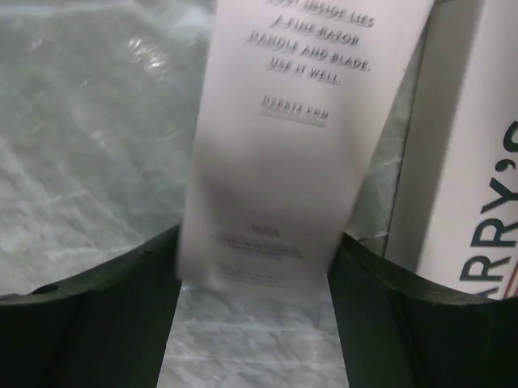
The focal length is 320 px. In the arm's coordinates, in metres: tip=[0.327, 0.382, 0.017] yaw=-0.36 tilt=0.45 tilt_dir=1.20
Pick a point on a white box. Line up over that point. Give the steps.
White box: pixel (457, 190)
Spot straight below the gripper: (253, 231)
Gap right in the picture ≈ 0.070 m
Gap up in the picture ≈ 0.036 m
Picture right, in the arm's axes = (cos(yaw), sin(yaw)) = (cos(-0.36), sin(-0.36)) = (0.936, -0.352)
Picture up, in the arm's axes = (-sin(yaw), cos(yaw)) = (0.352, 0.936)
Move = gap right * picture right + gap up * picture up = 0.070 * (0.936, -0.352) + 0.036 * (0.352, 0.936) = (0.078, 0.009) m
New position = tip + move = (0.327, 0.382) + (0.078, 0.009) = (0.405, 0.391) m
Distance to move = sqrt(0.078^2 + 0.009^2) = 0.079 m
Lined up to begin with (within 0.02 m)? 0.079 >= 0.02, so no
